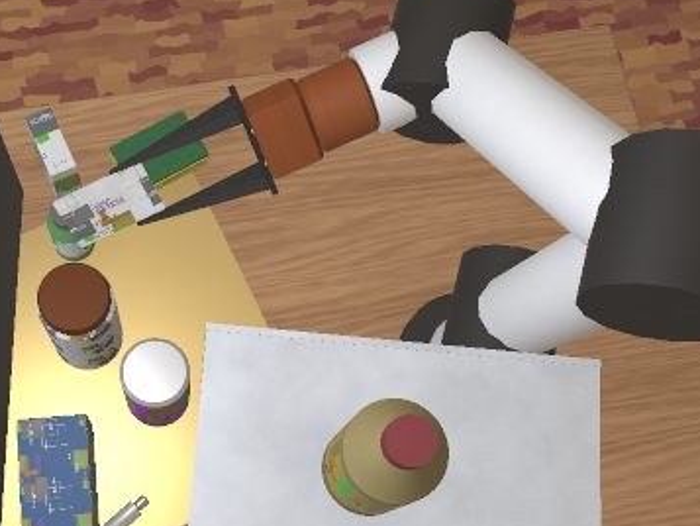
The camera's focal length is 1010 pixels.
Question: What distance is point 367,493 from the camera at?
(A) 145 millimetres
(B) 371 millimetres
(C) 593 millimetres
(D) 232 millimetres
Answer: (C) 593 millimetres

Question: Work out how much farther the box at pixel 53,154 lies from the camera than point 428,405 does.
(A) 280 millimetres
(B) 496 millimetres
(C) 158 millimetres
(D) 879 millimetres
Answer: (A) 280 millimetres

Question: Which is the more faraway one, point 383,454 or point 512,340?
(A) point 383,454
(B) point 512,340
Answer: (B) point 512,340

